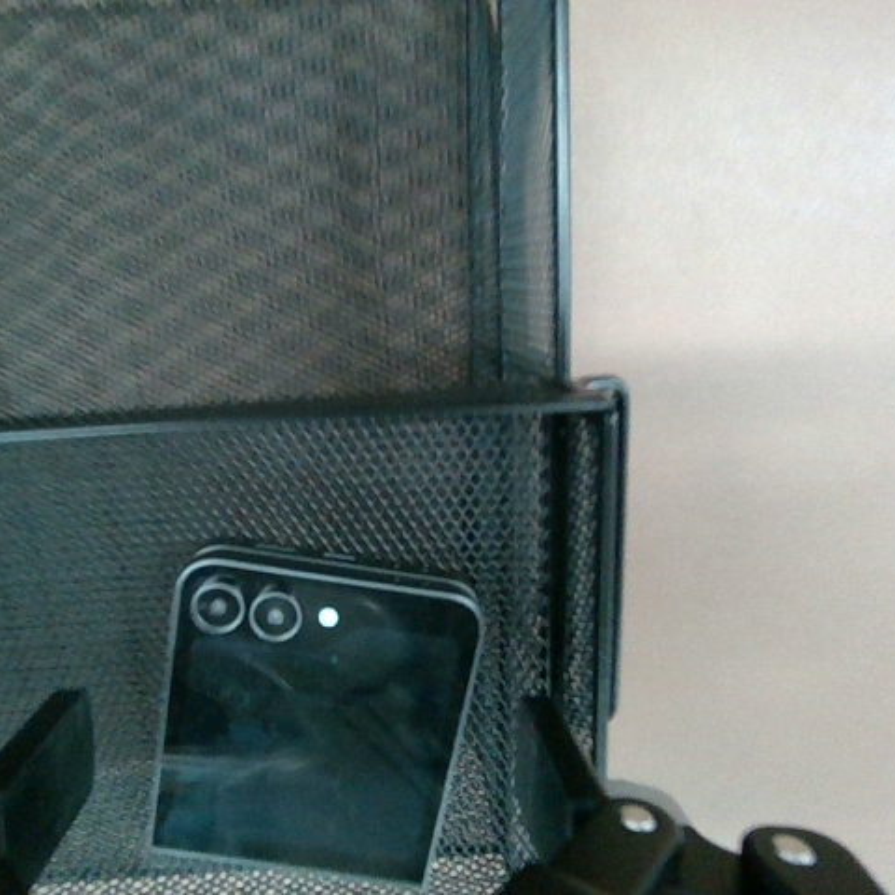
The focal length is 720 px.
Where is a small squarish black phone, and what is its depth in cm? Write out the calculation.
Location: (319, 737)
Edge pixels: (168, 695), (459, 734)
Span in pixels = sqrt((459 - 168)^2 + (734 - 695)^2) = 294 px
True span ≈ 7.5 cm
Distance from the camera = focal length * true span / span in pixels = 720 * 7.5 / 294 = 18.4 cm
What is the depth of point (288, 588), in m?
0.175
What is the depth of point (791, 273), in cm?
28.9
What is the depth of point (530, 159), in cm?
19.1
